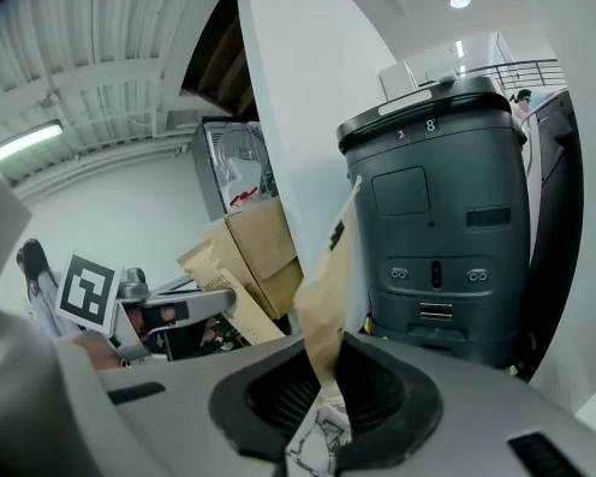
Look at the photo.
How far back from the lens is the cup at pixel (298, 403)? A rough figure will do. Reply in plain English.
I can't find the cup in this picture.

Estimate depth: the point at (172, 224). A rough figure will do. Reply in plain English.
I'd estimate 263 centimetres.

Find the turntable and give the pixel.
I can't find the turntable in this picture.

Point to the dark grey bin, then give the depth in centimetres.
(456, 222), 35 centimetres

Estimate the camera's range to the point at (279, 164). A rough figure will do. Reply in plain English.
65 centimetres or so.

